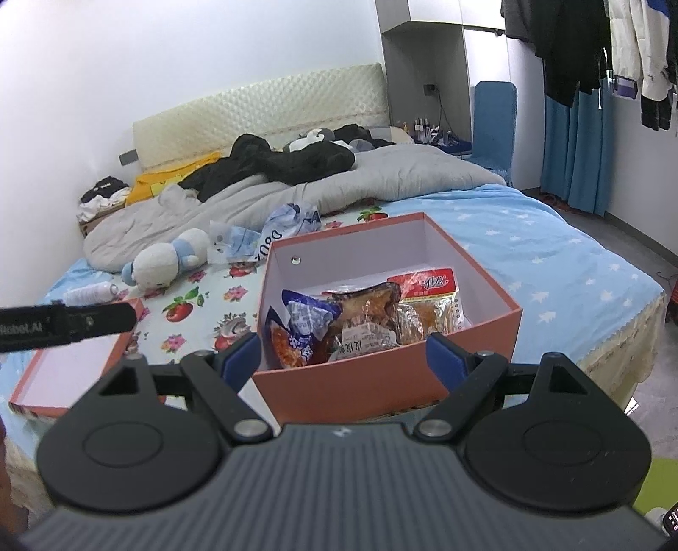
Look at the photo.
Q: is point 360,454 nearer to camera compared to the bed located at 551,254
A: Yes
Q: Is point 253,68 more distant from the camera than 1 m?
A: Yes
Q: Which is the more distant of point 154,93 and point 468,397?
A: That's point 154,93.
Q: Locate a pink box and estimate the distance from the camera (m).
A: 382,384, 0.315 m
